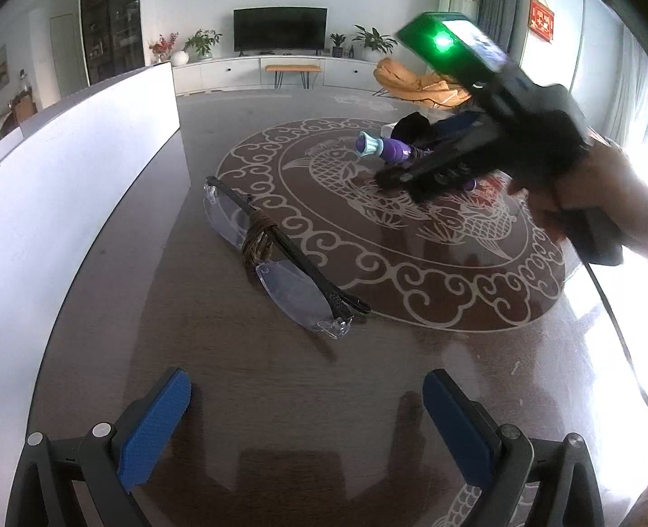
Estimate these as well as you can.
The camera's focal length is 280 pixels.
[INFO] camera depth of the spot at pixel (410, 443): 0.10 m
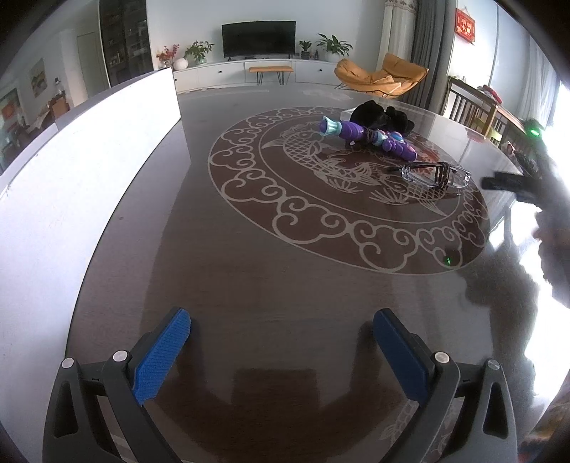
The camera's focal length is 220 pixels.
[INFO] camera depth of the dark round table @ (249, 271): 0.13 m
